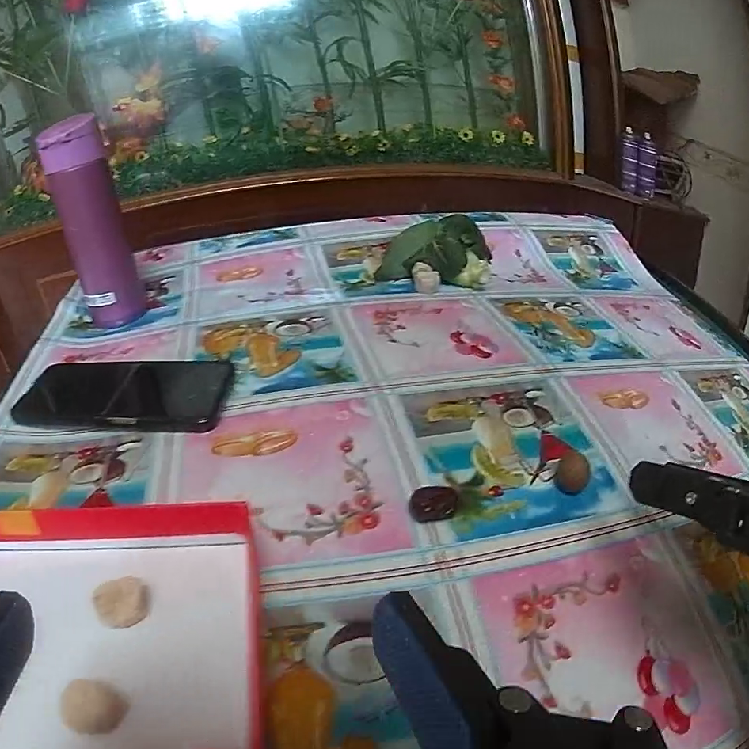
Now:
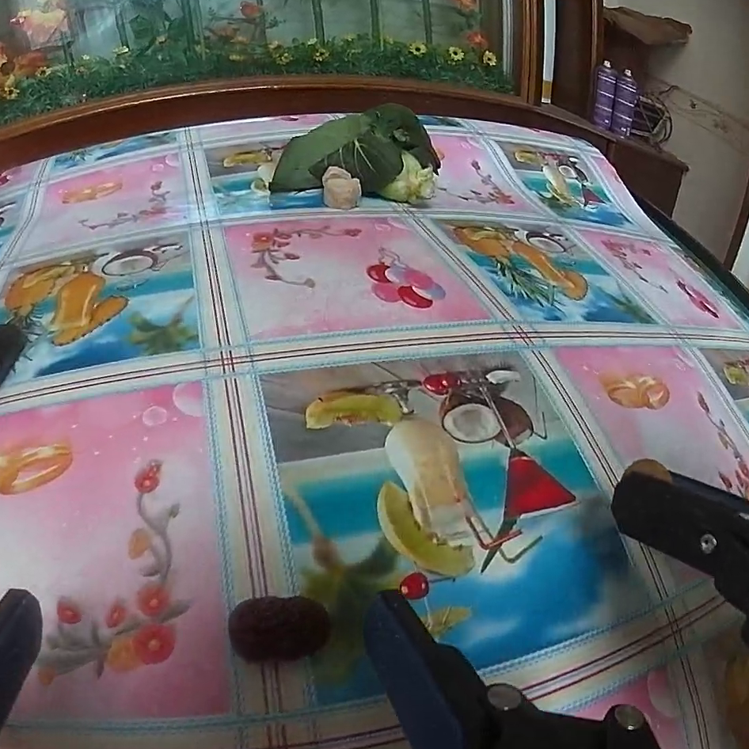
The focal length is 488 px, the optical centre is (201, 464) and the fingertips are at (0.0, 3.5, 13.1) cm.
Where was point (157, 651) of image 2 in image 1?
[371, 523]
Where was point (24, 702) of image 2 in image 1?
[297, 555]
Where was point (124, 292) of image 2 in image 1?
[296, 347]
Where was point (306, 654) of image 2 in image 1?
[447, 519]
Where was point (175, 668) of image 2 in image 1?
[382, 530]
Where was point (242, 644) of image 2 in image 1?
[417, 515]
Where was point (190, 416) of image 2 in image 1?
[363, 415]
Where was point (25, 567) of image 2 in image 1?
[281, 491]
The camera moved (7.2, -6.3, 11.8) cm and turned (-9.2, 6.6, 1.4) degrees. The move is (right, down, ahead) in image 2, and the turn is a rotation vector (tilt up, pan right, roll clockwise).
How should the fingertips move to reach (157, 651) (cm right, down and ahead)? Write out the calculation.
In image 1: (371, 523)
Lens distortion: small
Without the rotation = (371, 523) rotated by (9.2, -6.6, -1.4) degrees = (310, 440)
Disparity in y = 440 - 651 = -211 px
Pixels from centre = 440 - 464 = -24 px
Depth = (focal length * move down - pixels from centre * move ahead) / disparity = (488 * (-6.3) - (-24) * 11.8) / (-211) = (-3074.4 - (-283.2)) / (-211) = -2791.2 / (-211) = 13.2 cm
Right of the camera ~ -1.2 cm
Down from the camera ~ 5.3 cm
Offset = (right, down, depth) - fingertips = (-1.2, 5.3, 13.2) - (0.0, 3.5, 13.1) = (-1.2, 1.8, 0.1) cm
Is that point where the fingertips would close? no
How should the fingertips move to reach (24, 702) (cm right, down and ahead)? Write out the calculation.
In image 1: (297, 555)
Lens distortion: too large to triangulate
Depth ~ 12.3 cm
Right of the camera ~ -5.1 cm
Down from the camera ~ 6.9 cm
Offset = (right, down, depth) - fingertips = (-5.1, 6.9, 12.3) - (0.0, 3.5, 13.1) = (-5.1, 3.4, -0.8) cm
Is that point where the fingertips would close? no
